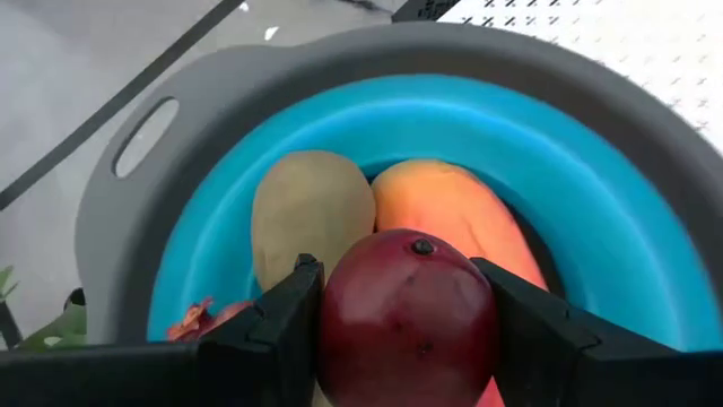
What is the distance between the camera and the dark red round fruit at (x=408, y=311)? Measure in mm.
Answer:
Around 74 mm.
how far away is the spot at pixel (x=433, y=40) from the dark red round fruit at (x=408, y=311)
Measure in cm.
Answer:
Around 8.9 cm, point to point.
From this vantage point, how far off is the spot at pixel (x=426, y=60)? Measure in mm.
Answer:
About 124 mm from the camera.
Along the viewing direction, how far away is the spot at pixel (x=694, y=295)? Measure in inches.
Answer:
4.2 in or so.
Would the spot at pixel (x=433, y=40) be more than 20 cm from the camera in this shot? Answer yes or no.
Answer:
No
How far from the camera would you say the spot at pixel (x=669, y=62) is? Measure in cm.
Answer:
The camera is 18.0 cm from the spot at pixel (x=669, y=62).
